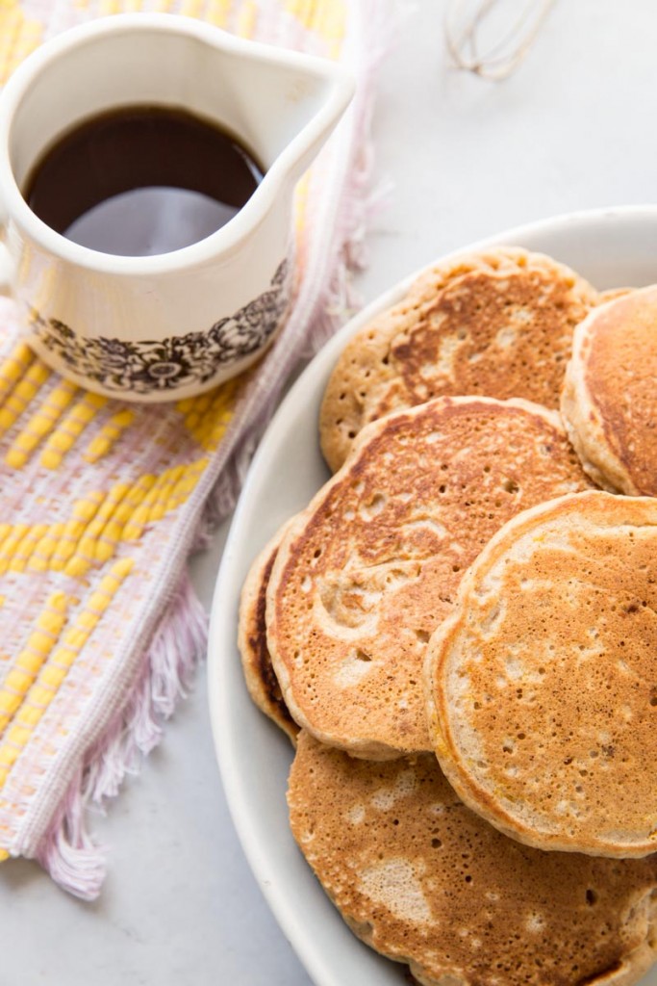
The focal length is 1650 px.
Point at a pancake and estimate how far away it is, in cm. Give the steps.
Location: (400, 560)
Edge pixels: (299, 723), (497, 401)
Span in pixels = √((497 - 299)² + (723 - 401)²) = 378 px
Actual span ≈ 10.0 cm
Depth = focal length · actual span / span in pixels = 1650 · 10.0 / 378 = 43.7 cm
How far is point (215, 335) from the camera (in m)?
0.446
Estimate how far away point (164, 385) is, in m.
0.463
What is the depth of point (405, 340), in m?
0.455
